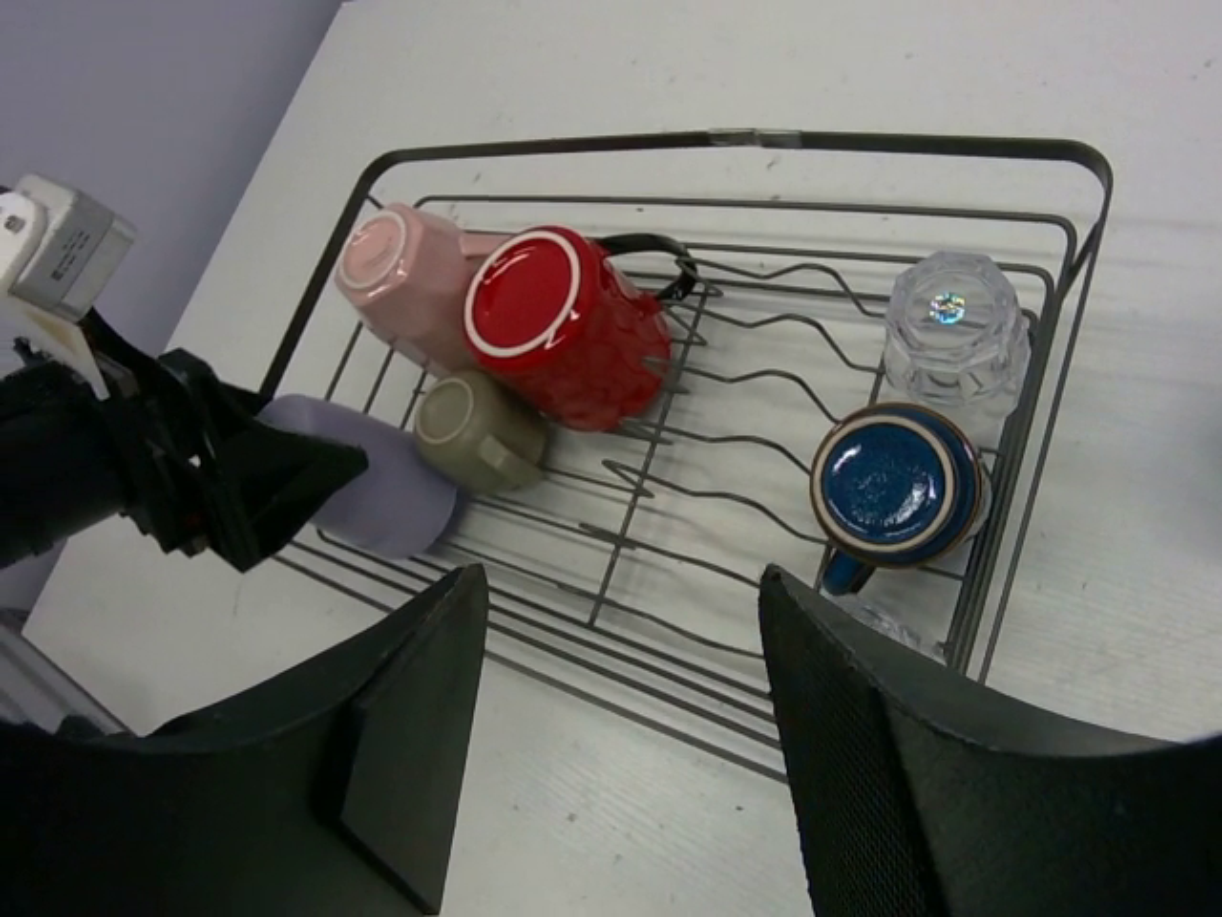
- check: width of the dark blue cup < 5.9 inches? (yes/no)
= yes
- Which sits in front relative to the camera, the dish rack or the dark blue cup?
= dark blue cup
